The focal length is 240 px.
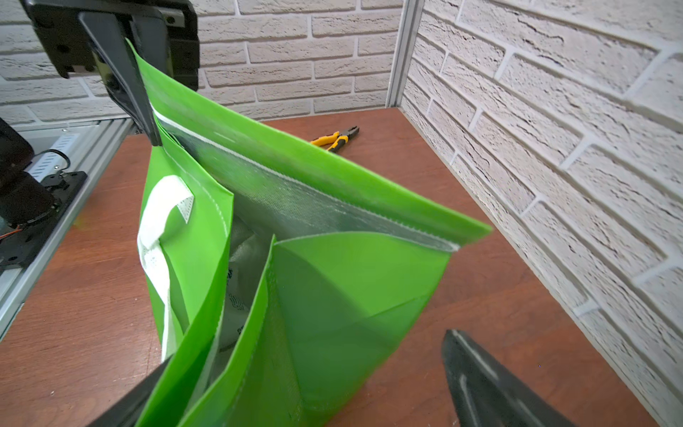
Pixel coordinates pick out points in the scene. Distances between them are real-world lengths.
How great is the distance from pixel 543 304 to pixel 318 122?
1.766 ft

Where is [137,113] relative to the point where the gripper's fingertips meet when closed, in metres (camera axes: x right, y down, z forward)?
(-0.144, -0.118, 0.083)

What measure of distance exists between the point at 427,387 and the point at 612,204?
0.944 feet

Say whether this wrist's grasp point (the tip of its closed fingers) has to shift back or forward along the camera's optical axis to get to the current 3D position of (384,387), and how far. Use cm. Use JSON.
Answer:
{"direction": "forward", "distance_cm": 16.3}

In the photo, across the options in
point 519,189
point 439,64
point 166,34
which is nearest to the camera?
point 166,34

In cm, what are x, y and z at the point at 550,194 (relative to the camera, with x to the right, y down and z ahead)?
(31.3, -2.0, 33.9)

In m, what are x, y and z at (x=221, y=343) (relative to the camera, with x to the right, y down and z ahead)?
(-0.042, 0.049, 0.093)

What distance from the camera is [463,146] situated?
1.617 feet

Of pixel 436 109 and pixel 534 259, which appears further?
pixel 436 109

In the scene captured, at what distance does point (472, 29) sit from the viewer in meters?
0.441

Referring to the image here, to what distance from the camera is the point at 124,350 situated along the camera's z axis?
0.282 meters

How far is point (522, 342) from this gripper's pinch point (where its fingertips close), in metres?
0.322

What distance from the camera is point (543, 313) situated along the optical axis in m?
0.314

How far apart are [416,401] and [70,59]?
0.419m

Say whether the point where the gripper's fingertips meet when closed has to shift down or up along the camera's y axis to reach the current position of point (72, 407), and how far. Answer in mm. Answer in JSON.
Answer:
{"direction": "down", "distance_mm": 142}

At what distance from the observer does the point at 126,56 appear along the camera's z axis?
0.171m

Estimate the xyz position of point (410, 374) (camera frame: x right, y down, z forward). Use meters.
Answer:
(0.090, 0.171, 0.266)

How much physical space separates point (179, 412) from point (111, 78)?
0.224 meters

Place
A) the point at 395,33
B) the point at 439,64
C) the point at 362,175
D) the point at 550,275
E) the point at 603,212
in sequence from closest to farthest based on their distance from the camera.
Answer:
1. the point at 362,175
2. the point at 603,212
3. the point at 550,275
4. the point at 439,64
5. the point at 395,33

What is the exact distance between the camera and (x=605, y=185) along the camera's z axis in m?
0.278

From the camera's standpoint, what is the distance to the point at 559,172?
32.3 centimetres

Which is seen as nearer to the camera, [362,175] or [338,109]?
[362,175]

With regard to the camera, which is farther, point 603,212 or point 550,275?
point 550,275

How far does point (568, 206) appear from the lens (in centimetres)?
31.8

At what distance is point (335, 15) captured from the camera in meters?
0.559

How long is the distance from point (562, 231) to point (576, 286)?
70 millimetres

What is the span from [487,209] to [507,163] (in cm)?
8.6
